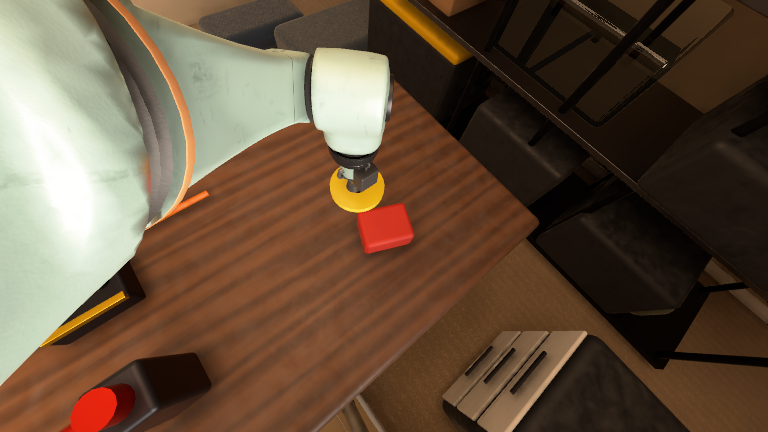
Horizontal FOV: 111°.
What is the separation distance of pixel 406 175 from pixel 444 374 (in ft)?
3.43

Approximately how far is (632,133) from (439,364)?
4.307 feet

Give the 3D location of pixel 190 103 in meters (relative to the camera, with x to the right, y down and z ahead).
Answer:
(-0.070, -0.041, 0.098)

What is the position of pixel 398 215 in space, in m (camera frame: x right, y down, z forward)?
(0.037, -0.001, 0.685)

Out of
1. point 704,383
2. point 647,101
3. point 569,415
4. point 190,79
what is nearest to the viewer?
point 190,79

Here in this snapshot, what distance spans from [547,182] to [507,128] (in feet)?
1.06

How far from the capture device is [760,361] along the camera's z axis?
3.367ft

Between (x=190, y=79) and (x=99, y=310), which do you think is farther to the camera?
(x=99, y=310)

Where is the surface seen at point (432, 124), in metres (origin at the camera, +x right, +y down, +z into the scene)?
(0.163, -0.308, 0.907)

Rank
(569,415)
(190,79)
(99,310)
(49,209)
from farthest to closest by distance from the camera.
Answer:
(569,415) > (99,310) > (190,79) > (49,209)

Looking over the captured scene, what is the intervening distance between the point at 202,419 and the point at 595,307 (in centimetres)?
179.0

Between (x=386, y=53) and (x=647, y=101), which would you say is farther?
(x=386, y=53)

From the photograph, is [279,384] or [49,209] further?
[279,384]

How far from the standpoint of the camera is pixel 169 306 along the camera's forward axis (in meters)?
0.61

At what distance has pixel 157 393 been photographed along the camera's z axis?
415mm

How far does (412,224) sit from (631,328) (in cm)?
150.2

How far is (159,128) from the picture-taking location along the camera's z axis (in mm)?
67

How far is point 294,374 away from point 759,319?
2630mm

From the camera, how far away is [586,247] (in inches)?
50.66

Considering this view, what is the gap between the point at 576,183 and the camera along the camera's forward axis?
1760 millimetres

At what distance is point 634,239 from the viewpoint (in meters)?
1.21

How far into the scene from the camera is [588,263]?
52.31 inches

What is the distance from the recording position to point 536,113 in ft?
4.51
